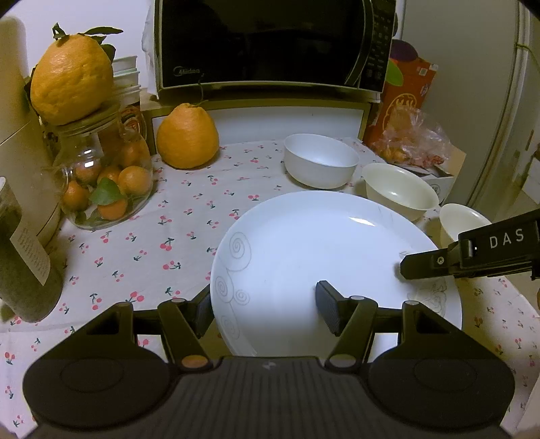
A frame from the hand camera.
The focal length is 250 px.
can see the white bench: No
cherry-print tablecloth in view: Yes
